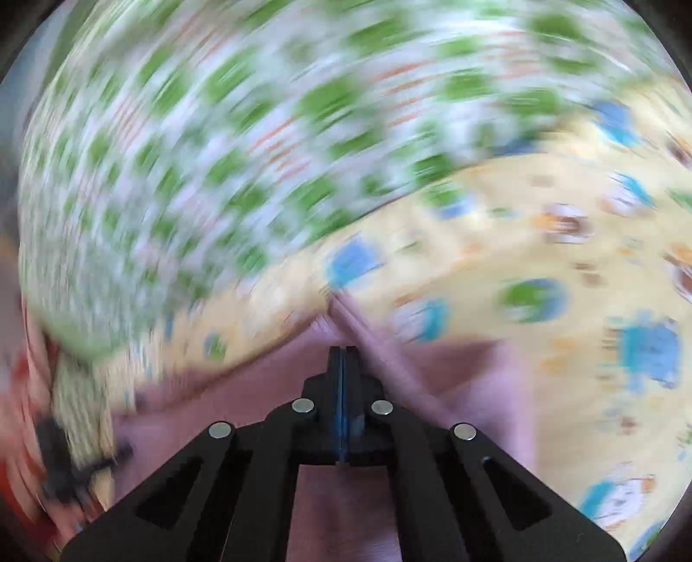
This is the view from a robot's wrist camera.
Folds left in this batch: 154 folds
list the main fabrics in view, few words green-and-white patterned fabric, yellow cartoon-print sheet, mauve cloth
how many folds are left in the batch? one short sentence There are 154 folds left in the batch.
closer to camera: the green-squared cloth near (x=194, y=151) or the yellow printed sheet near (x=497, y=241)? the yellow printed sheet
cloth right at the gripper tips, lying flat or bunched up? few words bunched up at the tips
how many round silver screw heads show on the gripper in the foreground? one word Four
